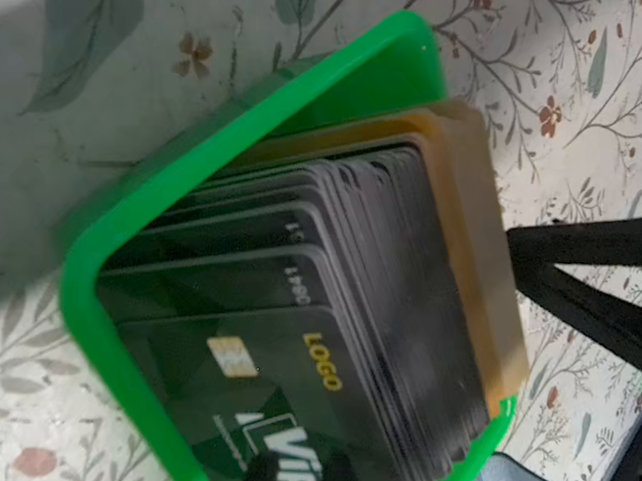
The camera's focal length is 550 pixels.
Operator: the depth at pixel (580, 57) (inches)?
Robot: About 10.2 inches from the camera.
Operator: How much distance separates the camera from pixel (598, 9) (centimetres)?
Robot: 26.3 centimetres or so.
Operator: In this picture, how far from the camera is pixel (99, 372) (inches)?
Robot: 3.5 inches or so.
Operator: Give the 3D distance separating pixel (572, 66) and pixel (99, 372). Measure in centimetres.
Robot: 24.7 centimetres or so.
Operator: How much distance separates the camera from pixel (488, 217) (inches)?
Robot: Close to 5.5 inches.
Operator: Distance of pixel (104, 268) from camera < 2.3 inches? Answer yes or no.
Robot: No.
